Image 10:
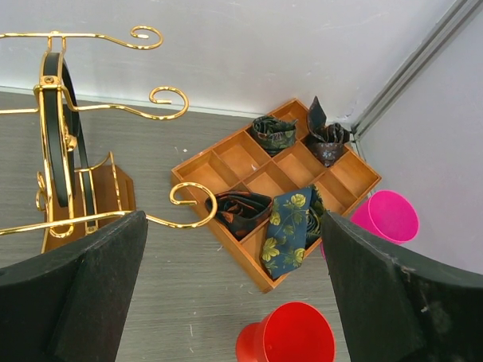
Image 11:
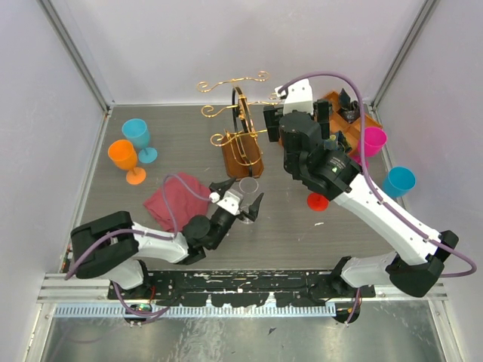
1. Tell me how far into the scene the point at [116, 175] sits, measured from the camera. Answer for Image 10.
54.5 cm
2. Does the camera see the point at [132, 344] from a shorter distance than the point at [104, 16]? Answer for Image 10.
Yes
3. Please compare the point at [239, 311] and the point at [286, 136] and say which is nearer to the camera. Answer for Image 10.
The point at [239, 311]
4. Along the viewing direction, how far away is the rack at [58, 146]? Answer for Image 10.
25.8 cm
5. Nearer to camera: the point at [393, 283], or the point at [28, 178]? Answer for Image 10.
The point at [393, 283]
